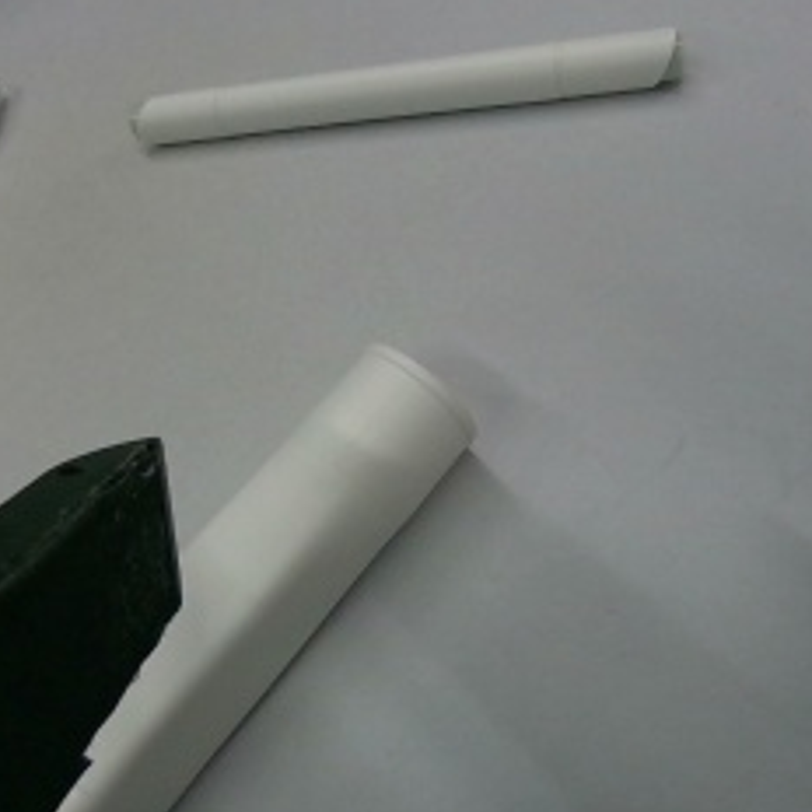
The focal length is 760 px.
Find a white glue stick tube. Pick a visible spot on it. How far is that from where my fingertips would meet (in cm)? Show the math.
Where the fingertips would meet: at (531, 453), depth ~ 11.2 cm
White glue stick tube: at (610, 64), depth ~ 17.4 cm
Forward = object depth - fingertip depth = 17.4 - 11.2 = 6.2 cm
Right of the fingertips ~ 2.3 cm
Down from the fingertips ~ -8.6 cm
Distance = sqrt(forward**2 + right**2 + down**2) = sqrt(6.2**2 + 2.3**2 + (-8.6)**2) = 10.8 cm
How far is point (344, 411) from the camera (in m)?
0.123
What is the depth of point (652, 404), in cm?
13.6
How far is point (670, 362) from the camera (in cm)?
14.0
